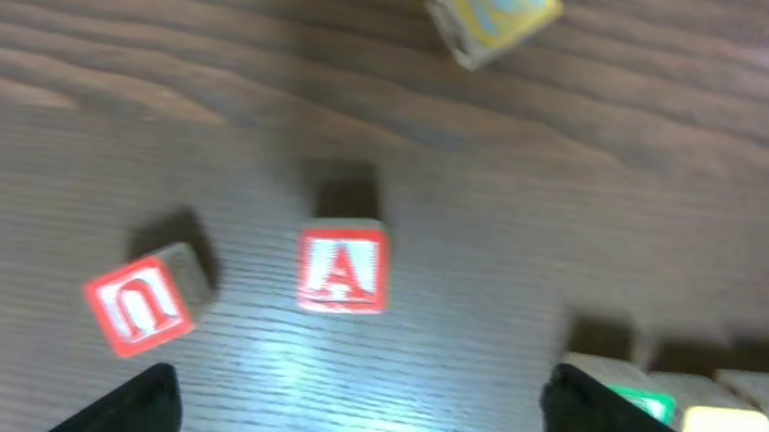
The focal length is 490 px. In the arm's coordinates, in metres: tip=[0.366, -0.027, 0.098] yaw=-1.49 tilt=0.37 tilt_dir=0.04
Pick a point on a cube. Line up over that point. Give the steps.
Cube: pixel (343, 243)
Where the gripper would land: (352, 297)
Gap right in the picture ≈ -0.003 m
Gap up in the picture ≈ 0.019 m
Picture right, in the arm's axes = (cos(yaw), sin(yaw)) = (cos(-1.49), sin(-1.49)) = (0.081, -0.997)
Picture up, in the arm's axes = (-sin(yaw), cos(yaw)) = (0.997, 0.081)
Move = gap right × picture right + gap up × picture up = -0.003 × (0.081, -0.997) + 0.019 × (0.997, 0.081) = (0.019, 0.005) m
Goal = tip + move = (0.366, -0.027) + (0.019, 0.005) = (0.385, -0.022) m
Length of the move = √(0.019² + 0.005²) = 0.01965 m
Lined up already (within 0.02 m)? 0.01965 < 0.02, so yes
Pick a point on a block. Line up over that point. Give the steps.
Block: pixel (148, 297)
Where the gripper would land: (352, 297)
Gap right in the picture ≈ -0.072 m
Gap up in the picture ≈ -0.001 m
Picture right, in the arm's axes = (cos(yaw), sin(yaw)) = (cos(-1.49), sin(-1.49)) = (0.081, -0.997)
Picture up, in the arm's axes = (-sin(yaw), cos(yaw)) = (0.997, 0.081)
Move = gap right × picture right + gap up × picture up = -0.072 × (0.081, -0.997) + (-0.001) × (0.997, 0.081) = (-0.007, 0.072) m
Goal = tip + move = (0.366, -0.027) + (-0.007, 0.072) = (0.359, 0.045) m
Length of the move = √((-0.007)² + 0.072²) = 0.072 m
Lined up already (within 0.02 m)? 0.072 ≥ 0.02, so no
